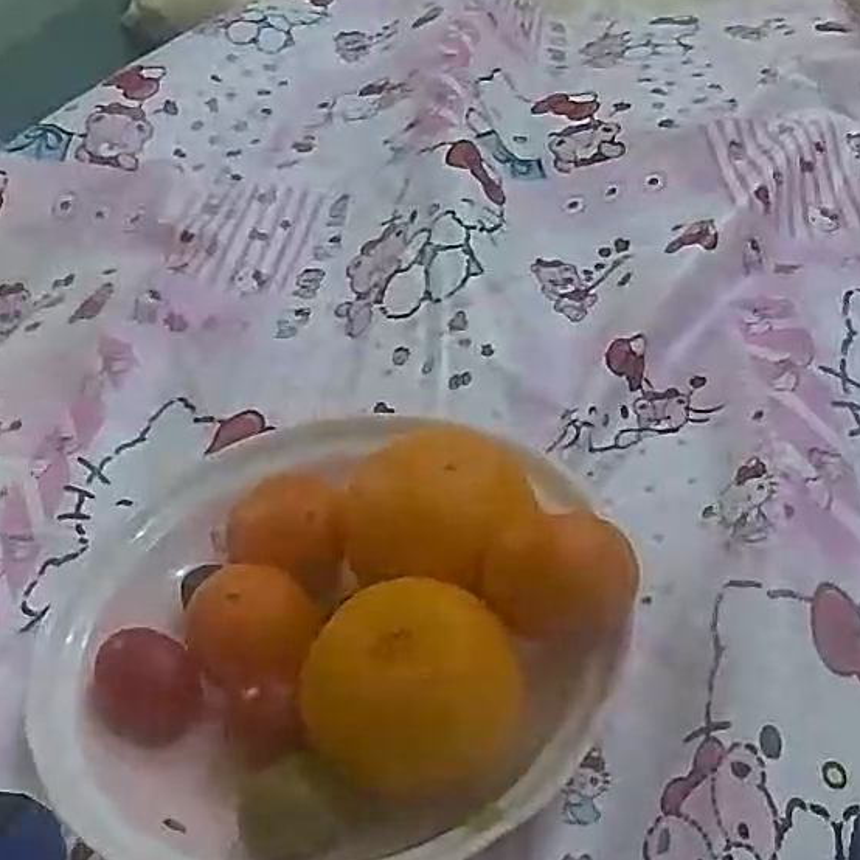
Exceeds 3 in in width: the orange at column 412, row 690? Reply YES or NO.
NO
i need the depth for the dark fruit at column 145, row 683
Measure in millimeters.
Approximately 292 mm
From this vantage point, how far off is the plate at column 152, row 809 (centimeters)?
Approximately 27.4 cm
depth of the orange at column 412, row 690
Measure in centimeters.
Approximately 24.2 cm
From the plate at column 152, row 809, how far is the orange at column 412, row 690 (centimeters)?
Approximately 9.8 cm
